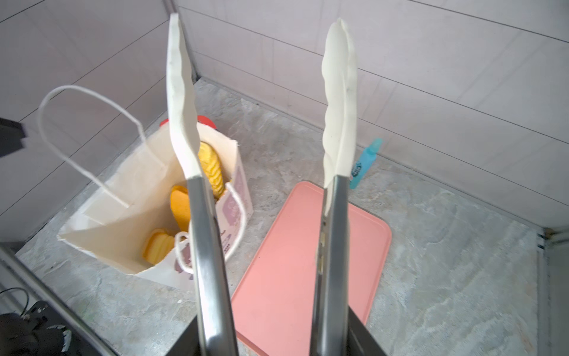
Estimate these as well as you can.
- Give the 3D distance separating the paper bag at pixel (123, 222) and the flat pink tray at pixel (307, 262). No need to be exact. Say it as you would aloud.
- Thirty-seven centimetres.
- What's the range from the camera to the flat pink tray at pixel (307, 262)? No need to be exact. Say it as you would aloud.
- Forty-eight centimetres.
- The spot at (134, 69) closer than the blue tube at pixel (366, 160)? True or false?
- False.
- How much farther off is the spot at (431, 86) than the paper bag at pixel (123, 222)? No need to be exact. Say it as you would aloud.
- Thirteen centimetres.
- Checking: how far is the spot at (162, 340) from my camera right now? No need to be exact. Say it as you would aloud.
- Forty-two centimetres.
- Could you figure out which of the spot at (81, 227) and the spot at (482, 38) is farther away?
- The spot at (482, 38).
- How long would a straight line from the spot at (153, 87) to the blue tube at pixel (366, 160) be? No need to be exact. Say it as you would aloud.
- Seventy-one centimetres.
